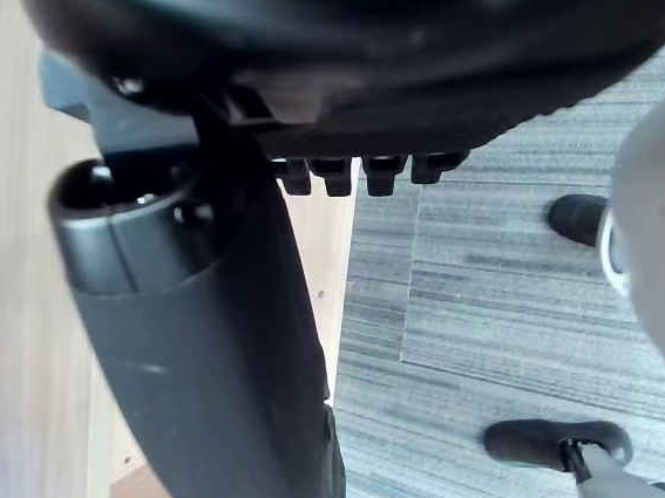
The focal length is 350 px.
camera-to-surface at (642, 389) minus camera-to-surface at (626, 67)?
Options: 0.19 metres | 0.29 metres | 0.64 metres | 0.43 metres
0.43 metres
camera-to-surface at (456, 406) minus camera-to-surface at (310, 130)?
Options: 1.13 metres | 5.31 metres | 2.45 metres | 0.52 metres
0.52 metres
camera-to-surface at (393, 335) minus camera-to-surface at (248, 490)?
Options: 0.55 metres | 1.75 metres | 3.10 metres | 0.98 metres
0.55 metres
